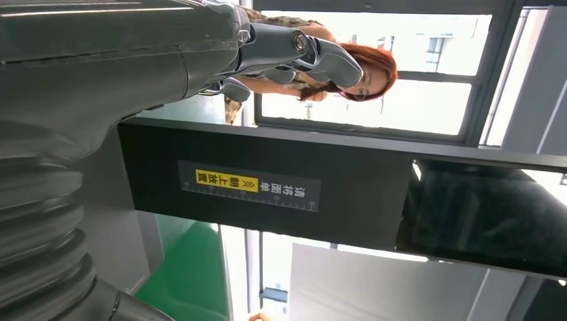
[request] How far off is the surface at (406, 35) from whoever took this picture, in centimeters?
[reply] Maybe 280.1 cm.
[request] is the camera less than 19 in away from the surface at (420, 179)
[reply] yes
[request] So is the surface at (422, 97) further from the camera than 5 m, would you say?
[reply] no
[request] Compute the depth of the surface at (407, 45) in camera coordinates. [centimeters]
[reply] Approximately 282.9 cm.
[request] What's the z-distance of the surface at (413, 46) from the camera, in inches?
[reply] That's 110.7 in.
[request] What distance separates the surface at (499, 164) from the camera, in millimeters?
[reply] Close to 339 mm.
